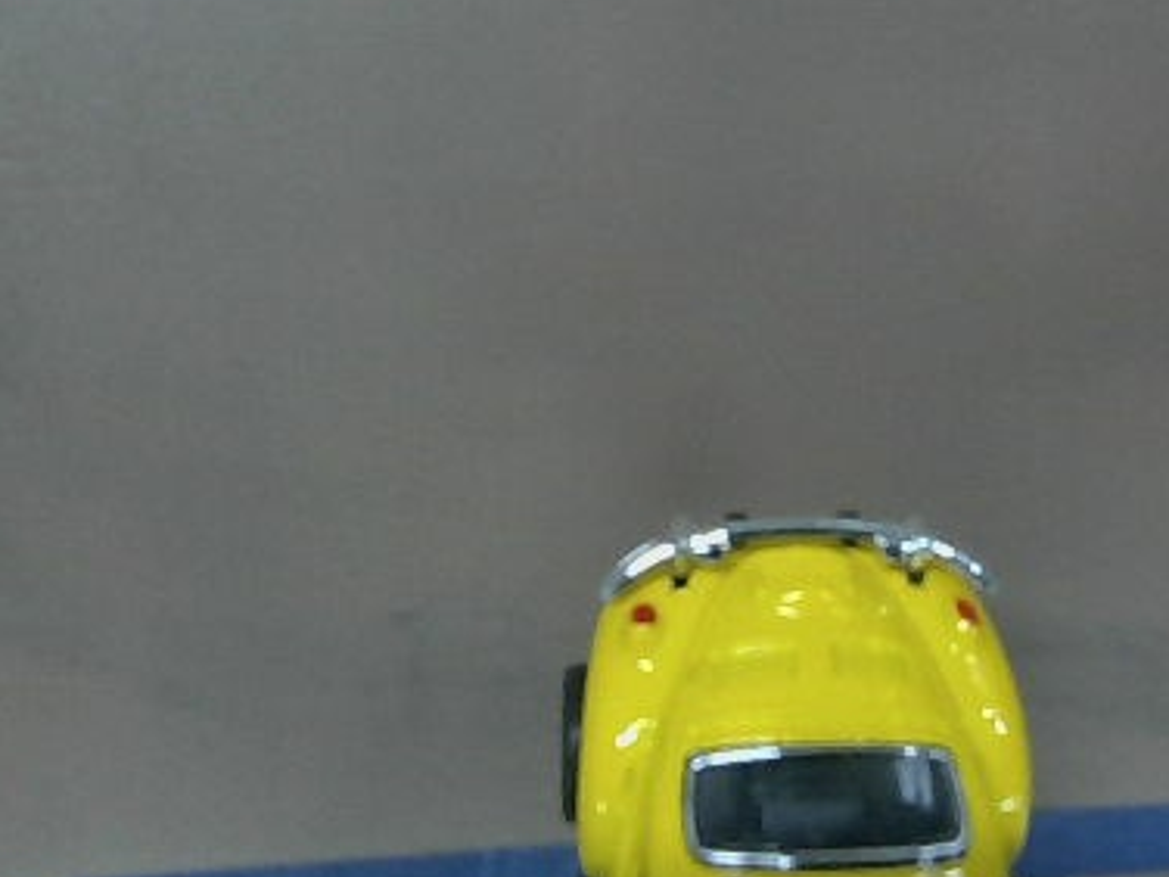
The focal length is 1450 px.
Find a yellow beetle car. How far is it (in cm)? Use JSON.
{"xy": [794, 719], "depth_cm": 13.7}
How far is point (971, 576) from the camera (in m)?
0.179
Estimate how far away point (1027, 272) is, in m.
0.188
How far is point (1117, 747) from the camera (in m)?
0.198
